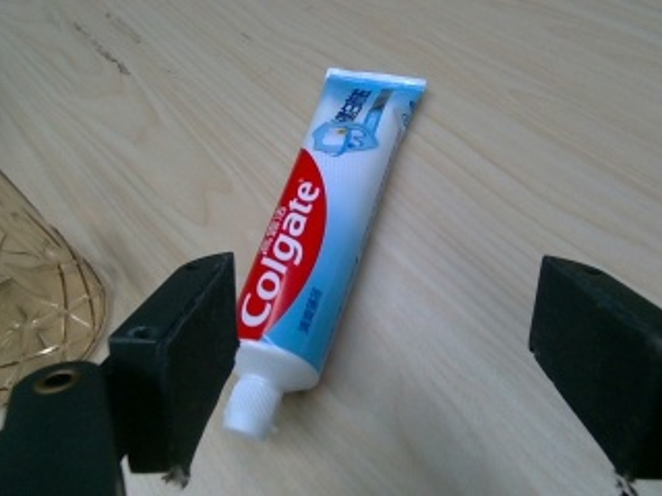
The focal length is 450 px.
Hey, how wide's the tube in mm? Number only.
39

What is the distance between the camera and the tube in mm? Number only.
177

